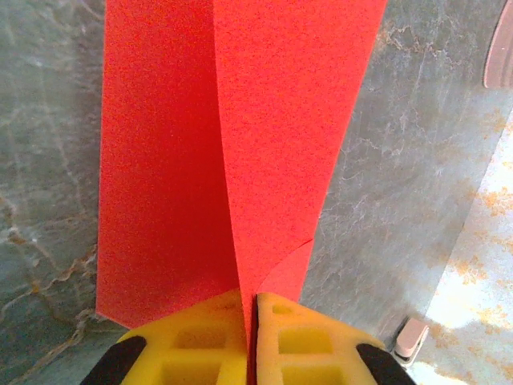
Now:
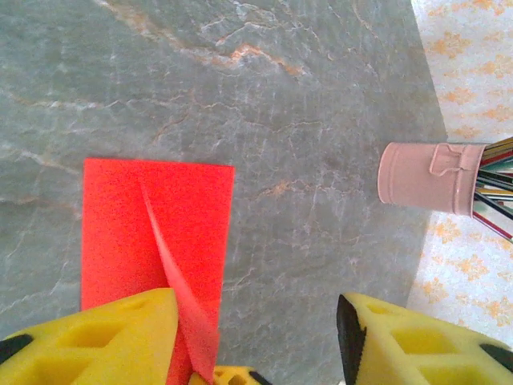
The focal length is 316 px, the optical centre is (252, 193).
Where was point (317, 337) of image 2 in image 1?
[388, 272]
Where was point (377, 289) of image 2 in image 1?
[449, 204]
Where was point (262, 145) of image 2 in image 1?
out of view
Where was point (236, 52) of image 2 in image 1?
out of view
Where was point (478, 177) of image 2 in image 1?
out of view
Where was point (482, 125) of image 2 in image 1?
out of view
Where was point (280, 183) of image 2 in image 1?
[382, 27]
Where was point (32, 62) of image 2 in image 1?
out of view
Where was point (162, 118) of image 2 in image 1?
out of view
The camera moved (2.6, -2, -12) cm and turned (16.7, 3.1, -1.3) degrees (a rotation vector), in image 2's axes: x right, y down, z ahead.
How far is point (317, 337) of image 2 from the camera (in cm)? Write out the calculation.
Match in image 1: (388, 272)
Lens distortion: small
With the camera's turn undone = (388, 272) rotated by (-16.7, -3.1, 1.3) degrees = (381, 381)
Parallax in x = 381 - 317 = 64 px
Pixels from centre = 381 - 252 = 129 px
Depth = (focal length * move right - pixels from centre * move ahead) / parallax = (316 * 2.6 - 129 * (-12)) / 64 = (821.6 - (-1548)) / 64 = 2369.6 / 64 = 37.0 cm
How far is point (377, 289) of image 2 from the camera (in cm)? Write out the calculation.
Match in image 1: (449, 204)
Lens distortion: small
With the camera's turn undone = (449, 204) rotated by (-16.7, -3.1, 1.3) degrees = (435, 302)
Parallax in x = 435 - 377 = 58 px
Pixels from centre = 435 - 252 = 183 px
Depth = (focal length * move right - pixels from centre * move ahead) / parallax = (316 * 2.6 - 183 * (-12)) / 58 = (821.6 - (-2196)) / 58 = 3017.6 / 58 = 52.0 cm
